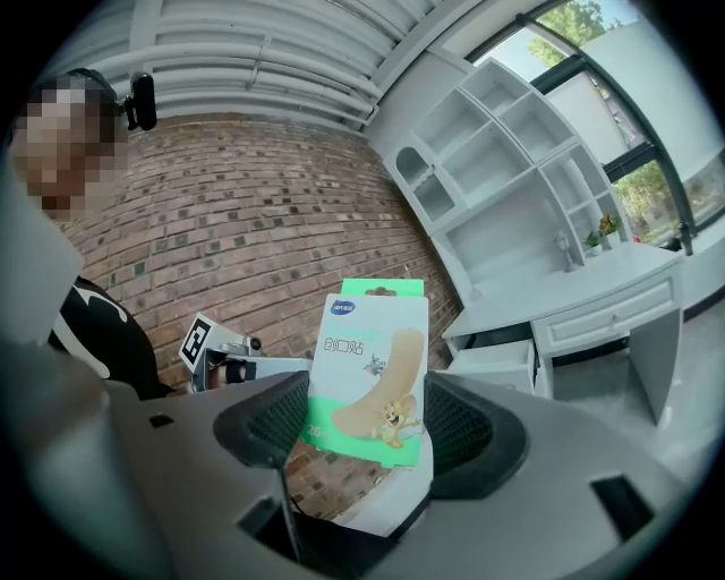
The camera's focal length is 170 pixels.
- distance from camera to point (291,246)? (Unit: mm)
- Looks like 632 mm.
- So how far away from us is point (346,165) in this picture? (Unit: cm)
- Approximately 103.3 cm.
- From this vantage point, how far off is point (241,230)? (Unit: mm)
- It's 534 mm away.
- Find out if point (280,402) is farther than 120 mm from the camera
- Nope
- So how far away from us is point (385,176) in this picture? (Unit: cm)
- Depth: 128.9 cm.
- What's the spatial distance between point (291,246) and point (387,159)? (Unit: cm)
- They're about 96.4 cm apart.
